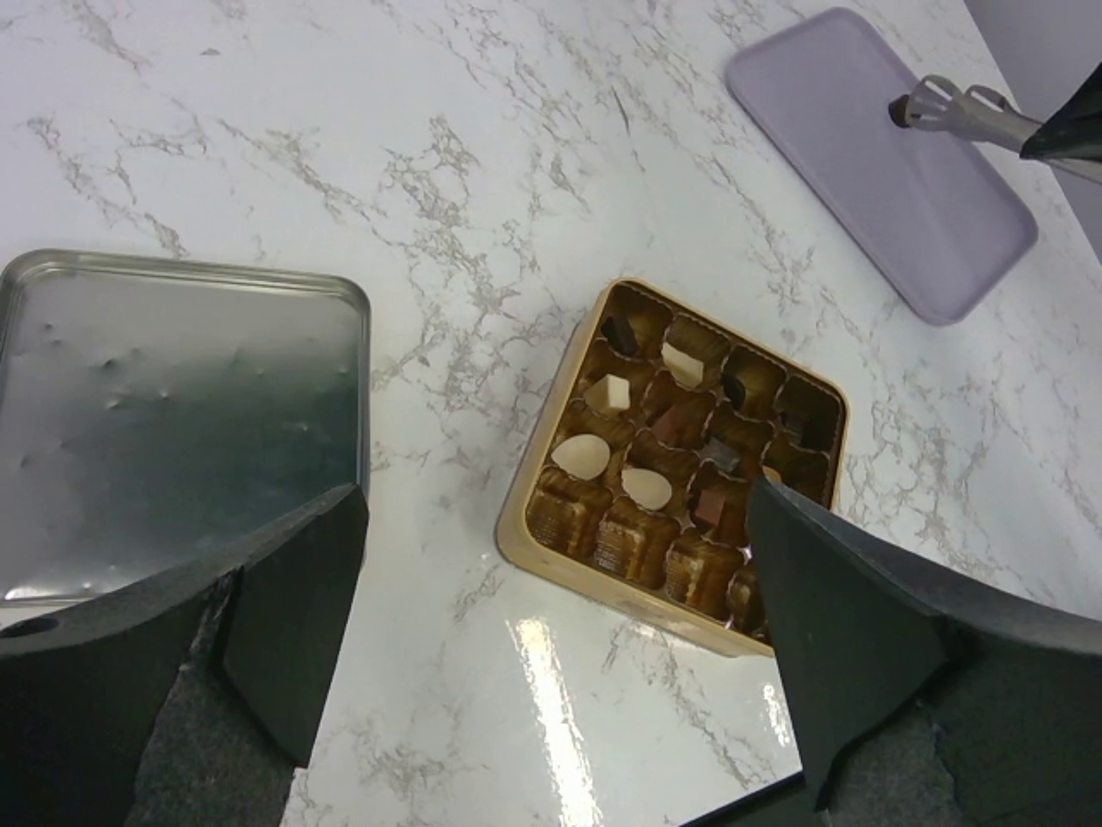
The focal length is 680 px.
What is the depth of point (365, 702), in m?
0.344
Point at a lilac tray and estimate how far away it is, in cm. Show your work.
Pixel: (916, 197)
Edges: (781, 33), (992, 285)
Apparent span = √((992 − 781)² + (285 − 33)²) = 329 px
Real span ≈ 30.8 cm
Depth = focal length × real span / apparent span = 680 × 30.8 / 329 = 63.7 cm
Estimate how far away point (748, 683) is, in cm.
41.6
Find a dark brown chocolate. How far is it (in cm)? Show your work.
Pixel: (617, 331)
Edges: (609, 318), (634, 355)
Apparent span = √((634 − 609)² + (355 − 318)²) = 45 px
Real span ≈ 2.8 cm
Depth = focal length × real span / apparent span = 680 × 2.8 / 45 = 42.3 cm
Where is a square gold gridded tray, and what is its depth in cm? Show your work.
Pixel: (675, 569)
Edges: (622, 610), (740, 336)
Apparent span = √((740 − 622)² + (610 − 336)²) = 298 px
Real span ≈ 18.6 cm
Depth = focal length × real span / apparent span = 680 × 18.6 / 298 = 42.4 cm
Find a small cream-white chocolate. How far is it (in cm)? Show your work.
Pixel: (686, 369)
Edges: (663, 357), (701, 377)
Apparent span = √((701 − 663)² + (377 − 357)²) = 43 px
Real span ≈ 2.9 cm
Depth = focal length × real span / apparent span = 680 × 2.9 / 43 = 45.9 cm
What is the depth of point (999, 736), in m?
0.064
